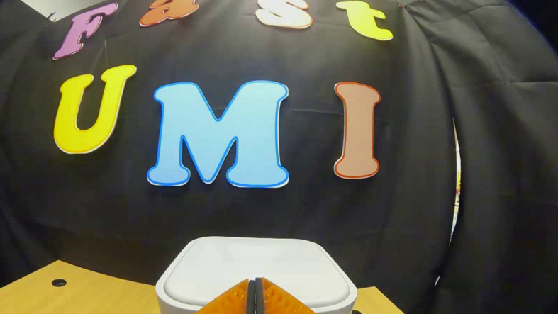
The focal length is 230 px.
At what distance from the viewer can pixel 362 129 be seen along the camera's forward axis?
1.938 ft

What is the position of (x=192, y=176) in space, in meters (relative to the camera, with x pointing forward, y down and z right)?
(0.505, 0.049, -0.206)

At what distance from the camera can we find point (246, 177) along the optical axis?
1.689 feet

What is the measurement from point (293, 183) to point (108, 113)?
539mm

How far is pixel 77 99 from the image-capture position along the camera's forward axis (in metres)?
0.456

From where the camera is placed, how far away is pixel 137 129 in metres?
0.494

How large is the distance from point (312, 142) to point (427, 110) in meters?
0.418

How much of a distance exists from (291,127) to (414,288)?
729mm

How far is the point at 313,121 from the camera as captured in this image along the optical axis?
1.842ft

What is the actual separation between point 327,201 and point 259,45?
525 millimetres

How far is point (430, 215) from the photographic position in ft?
1.844

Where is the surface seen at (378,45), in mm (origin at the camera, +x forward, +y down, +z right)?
(628, -442, 348)

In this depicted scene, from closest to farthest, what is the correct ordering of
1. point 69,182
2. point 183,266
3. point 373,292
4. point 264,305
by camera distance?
1. point 264,305
2. point 183,266
3. point 69,182
4. point 373,292

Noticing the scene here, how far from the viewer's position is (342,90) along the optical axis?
58.0 centimetres

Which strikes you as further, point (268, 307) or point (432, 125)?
point (432, 125)

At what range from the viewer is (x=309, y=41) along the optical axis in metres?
0.593

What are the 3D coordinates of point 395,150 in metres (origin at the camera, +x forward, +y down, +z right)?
(0.622, -0.032, 0.355)

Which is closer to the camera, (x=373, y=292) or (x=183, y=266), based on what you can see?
(x=183, y=266)

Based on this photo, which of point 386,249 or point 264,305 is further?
point 386,249

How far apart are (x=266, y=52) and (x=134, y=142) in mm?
447

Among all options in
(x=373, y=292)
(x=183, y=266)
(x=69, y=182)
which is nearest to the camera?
(x=183, y=266)

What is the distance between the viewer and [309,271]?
0.660ft

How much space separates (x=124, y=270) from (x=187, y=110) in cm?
56.8
